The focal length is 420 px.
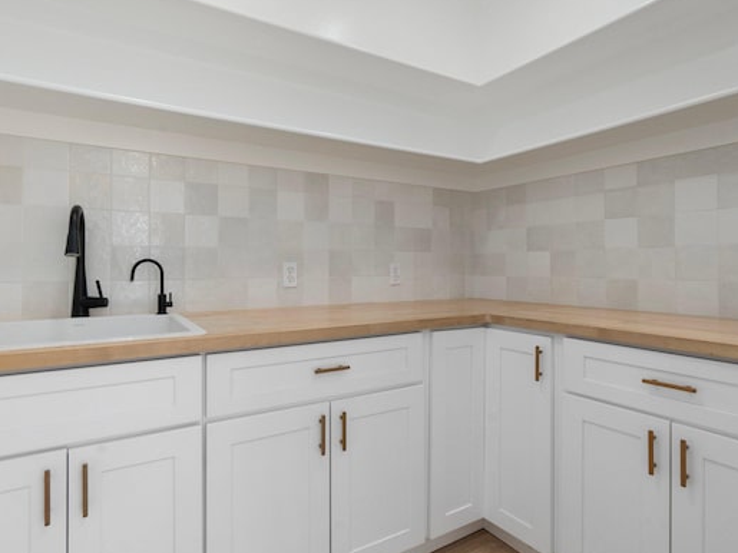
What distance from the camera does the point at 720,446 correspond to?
117 cm

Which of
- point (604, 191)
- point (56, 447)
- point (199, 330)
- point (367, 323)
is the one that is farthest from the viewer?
point (604, 191)

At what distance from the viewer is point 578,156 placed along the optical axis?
210 cm

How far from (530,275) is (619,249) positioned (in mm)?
450

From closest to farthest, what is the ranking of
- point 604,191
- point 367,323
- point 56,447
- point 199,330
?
1. point 56,447
2. point 199,330
3. point 367,323
4. point 604,191

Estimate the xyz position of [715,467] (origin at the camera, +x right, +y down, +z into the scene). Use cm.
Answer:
(90, 50, 118)

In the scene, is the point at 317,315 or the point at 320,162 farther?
the point at 320,162

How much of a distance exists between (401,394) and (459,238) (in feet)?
4.22

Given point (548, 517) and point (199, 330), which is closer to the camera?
point (199, 330)

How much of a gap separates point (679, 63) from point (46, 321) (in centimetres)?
246

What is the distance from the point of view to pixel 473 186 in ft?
8.52

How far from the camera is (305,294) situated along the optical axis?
2016 millimetres

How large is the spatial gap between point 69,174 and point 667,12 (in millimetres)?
2151

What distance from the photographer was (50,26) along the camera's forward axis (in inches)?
54.8

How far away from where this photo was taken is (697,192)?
1733mm

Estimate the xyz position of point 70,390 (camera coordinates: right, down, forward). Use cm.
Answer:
(-71, 27, 97)

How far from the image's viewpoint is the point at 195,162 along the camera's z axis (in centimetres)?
173

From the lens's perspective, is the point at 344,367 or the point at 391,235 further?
the point at 391,235

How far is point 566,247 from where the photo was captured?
2.16 metres

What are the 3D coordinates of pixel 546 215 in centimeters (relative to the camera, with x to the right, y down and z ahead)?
(91, -31, 224)

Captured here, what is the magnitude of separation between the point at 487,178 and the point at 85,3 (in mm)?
2054

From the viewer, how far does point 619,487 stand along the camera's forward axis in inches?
53.9

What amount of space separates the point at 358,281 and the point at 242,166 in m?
0.79
